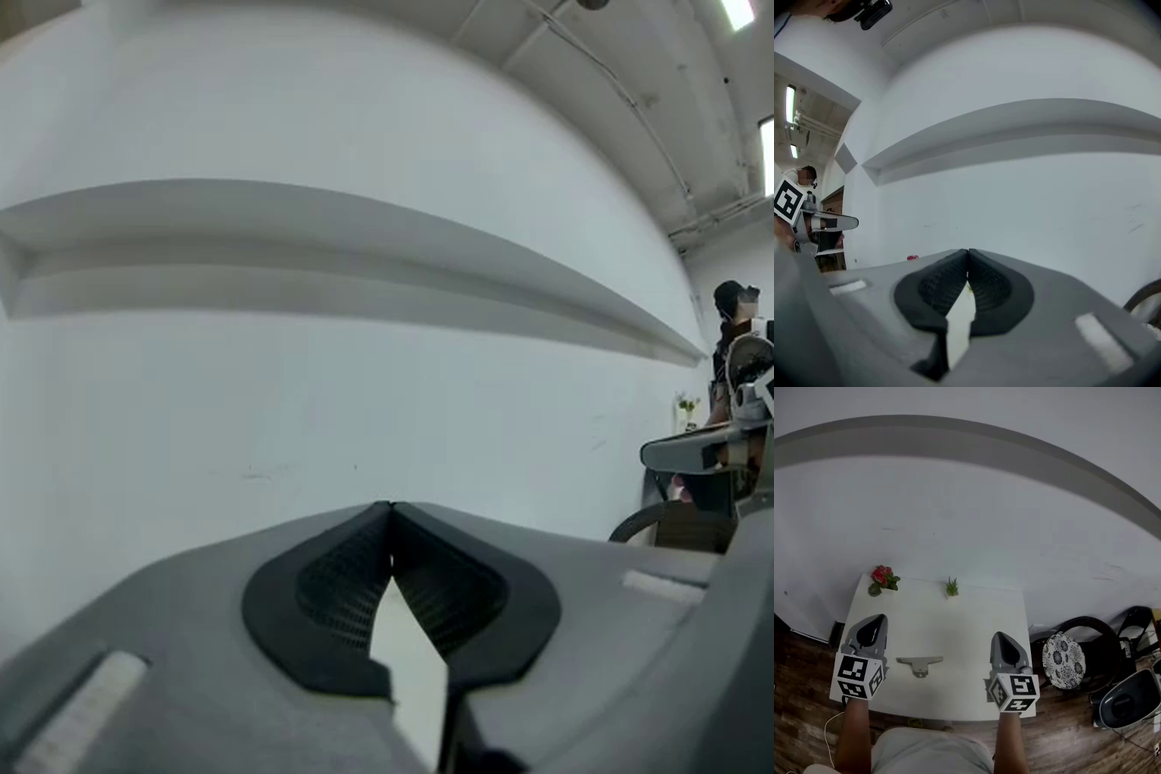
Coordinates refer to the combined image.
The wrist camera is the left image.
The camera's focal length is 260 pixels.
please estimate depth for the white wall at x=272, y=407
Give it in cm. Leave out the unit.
44.0
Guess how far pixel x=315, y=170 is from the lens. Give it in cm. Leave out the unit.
34.1
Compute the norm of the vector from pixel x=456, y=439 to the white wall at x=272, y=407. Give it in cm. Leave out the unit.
38.9
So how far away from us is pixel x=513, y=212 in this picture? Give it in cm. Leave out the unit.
51.4
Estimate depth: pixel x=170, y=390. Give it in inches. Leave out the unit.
14.8
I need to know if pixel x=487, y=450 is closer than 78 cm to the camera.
Yes.
